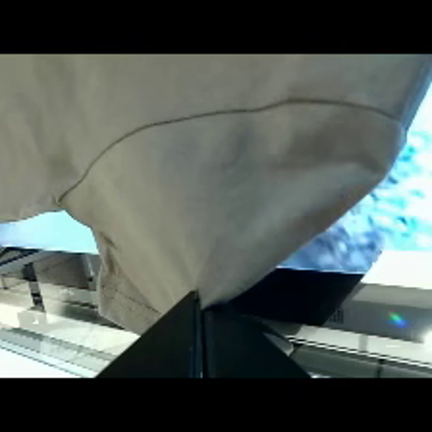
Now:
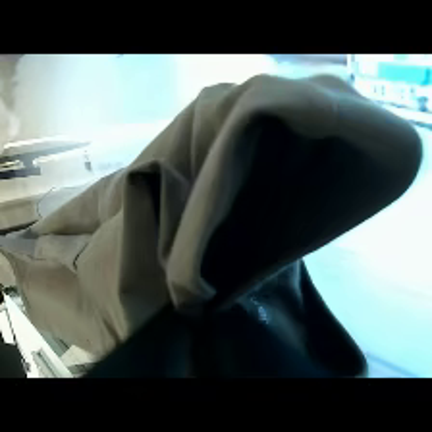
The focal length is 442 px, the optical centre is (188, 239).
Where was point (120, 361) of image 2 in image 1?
on the gripper
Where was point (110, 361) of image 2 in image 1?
on the gripper
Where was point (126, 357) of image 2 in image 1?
on the gripper
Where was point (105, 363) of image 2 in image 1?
on the gripper
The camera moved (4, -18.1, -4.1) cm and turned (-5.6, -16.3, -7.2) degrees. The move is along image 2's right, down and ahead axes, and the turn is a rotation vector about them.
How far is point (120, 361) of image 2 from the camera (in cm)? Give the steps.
Match in image 1: it moves with the camera, so can't triangulate
Depth by eye ≈ 10.6 cm
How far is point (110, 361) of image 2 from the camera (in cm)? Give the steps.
Match in image 1: it moves with the camera, so can't triangulate
Depth by eye ≈ 10.7 cm
